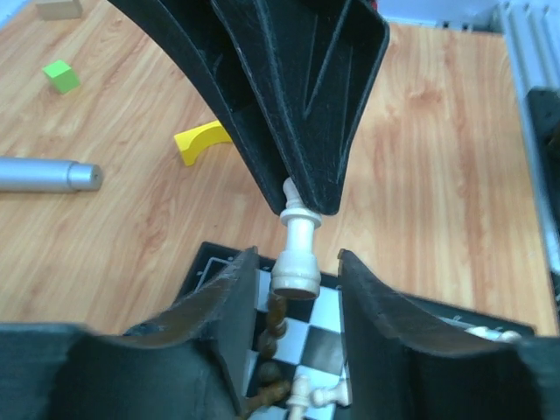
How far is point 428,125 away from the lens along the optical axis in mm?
431

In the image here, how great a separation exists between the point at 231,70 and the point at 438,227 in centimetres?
27.9

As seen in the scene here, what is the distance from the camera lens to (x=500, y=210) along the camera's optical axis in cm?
36.5

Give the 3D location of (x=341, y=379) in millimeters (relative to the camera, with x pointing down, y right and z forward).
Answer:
(123, 45, 270)

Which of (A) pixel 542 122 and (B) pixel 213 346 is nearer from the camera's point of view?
(B) pixel 213 346

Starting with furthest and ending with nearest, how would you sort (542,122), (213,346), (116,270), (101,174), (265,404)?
1. (542,122)
2. (101,174)
3. (116,270)
4. (265,404)
5. (213,346)

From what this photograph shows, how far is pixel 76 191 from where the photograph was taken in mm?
391

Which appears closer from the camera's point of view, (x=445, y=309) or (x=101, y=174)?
(x=445, y=309)

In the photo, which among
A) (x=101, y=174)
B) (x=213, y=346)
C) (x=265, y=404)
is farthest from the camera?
(x=101, y=174)

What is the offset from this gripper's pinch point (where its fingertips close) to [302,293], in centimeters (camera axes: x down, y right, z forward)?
(1.1, 0.0, -1.5)

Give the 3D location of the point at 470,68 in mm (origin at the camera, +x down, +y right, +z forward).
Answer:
(-188, 254, 489)

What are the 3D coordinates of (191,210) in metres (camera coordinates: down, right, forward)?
(0.001, -0.086, 0.376)

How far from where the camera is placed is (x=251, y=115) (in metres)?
0.151

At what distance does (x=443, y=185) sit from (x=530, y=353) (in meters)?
0.380

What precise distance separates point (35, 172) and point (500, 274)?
443mm

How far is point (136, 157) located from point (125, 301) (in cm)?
16.2

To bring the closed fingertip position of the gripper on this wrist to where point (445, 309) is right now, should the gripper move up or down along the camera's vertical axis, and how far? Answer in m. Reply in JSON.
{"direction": "down", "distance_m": 0.061}

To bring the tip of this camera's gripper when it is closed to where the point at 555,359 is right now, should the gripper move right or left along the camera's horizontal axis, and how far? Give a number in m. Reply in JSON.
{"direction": "right", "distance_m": 0.017}

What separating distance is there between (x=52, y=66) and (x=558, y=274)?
58.8cm

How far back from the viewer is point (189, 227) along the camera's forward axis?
0.365 m

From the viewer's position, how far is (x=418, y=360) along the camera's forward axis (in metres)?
0.057

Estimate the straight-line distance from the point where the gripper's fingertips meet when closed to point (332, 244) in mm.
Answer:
206

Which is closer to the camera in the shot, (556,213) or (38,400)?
(38,400)

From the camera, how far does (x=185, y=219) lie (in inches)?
14.57

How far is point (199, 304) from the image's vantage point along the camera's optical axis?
0.092 meters

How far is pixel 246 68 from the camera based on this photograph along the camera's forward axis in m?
0.129

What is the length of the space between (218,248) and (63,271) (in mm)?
140
